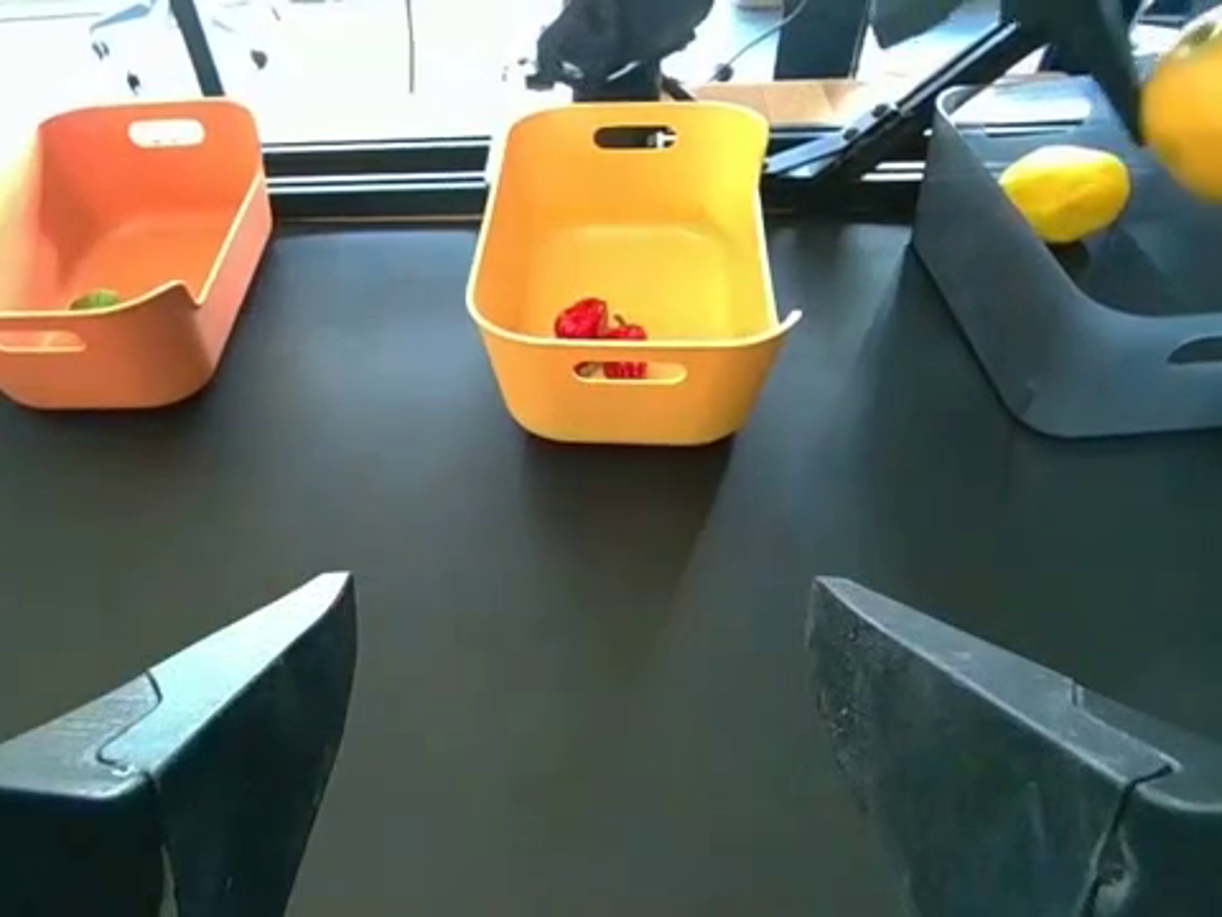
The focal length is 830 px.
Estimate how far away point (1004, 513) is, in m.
0.360
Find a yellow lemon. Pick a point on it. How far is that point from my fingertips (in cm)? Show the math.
Where the fingertips would meet: pixel (591, 611), depth ~ 11.0 cm
Yellow lemon: pixel (1062, 182), depth ~ 43.4 cm
Forward = object depth - fingertip depth = 43.4 - 11.0 = 32.4 cm
Right of the fingertips ~ 28.2 cm
Down from the fingertips ~ -17.0 cm
Straight-line distance = sqrt(forward**2 + right**2 + down**2) = sqrt(32.4**2 + 28.2**2 + (-17.0)**2) = 46.2 cm
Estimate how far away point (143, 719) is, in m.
0.068
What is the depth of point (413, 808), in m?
0.297
